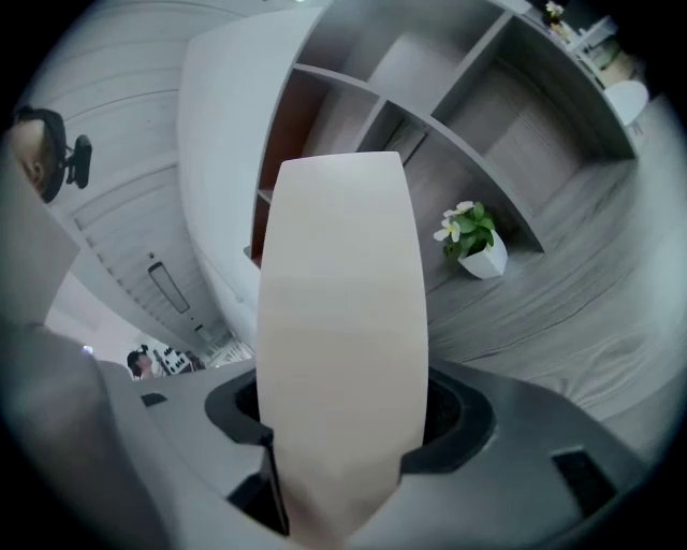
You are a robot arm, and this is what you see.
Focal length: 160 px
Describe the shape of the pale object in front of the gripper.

It looks like a long, flat rectangle with slightly bulging sides.

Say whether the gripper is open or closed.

Partly open, around a pale object

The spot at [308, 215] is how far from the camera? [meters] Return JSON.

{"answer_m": 0.075}

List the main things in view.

A pale flat object at the gripper, a potted plant with white flowers, a grey shelf unit, a wood-grain surface, and people at the left are in view.

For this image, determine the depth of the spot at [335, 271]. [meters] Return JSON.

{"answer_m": 0.067}

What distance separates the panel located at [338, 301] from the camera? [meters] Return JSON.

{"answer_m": 0.064}

